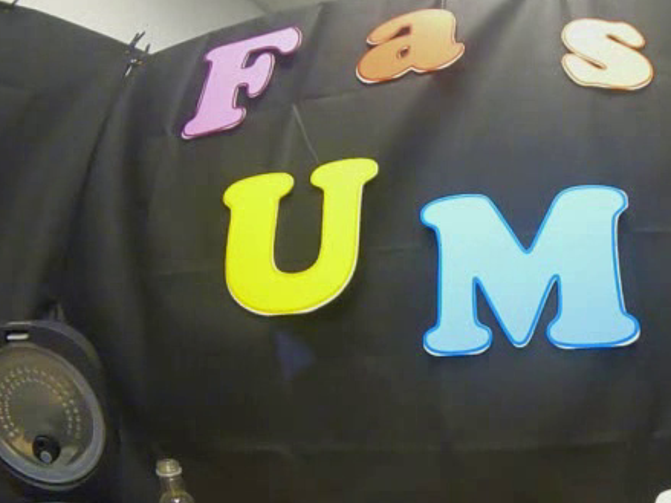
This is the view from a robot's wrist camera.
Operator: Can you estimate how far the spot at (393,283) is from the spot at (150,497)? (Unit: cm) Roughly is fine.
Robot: 70 cm.
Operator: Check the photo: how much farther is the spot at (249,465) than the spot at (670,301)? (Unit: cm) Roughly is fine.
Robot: 22 cm.
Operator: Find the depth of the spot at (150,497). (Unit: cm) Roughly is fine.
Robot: 85 cm.
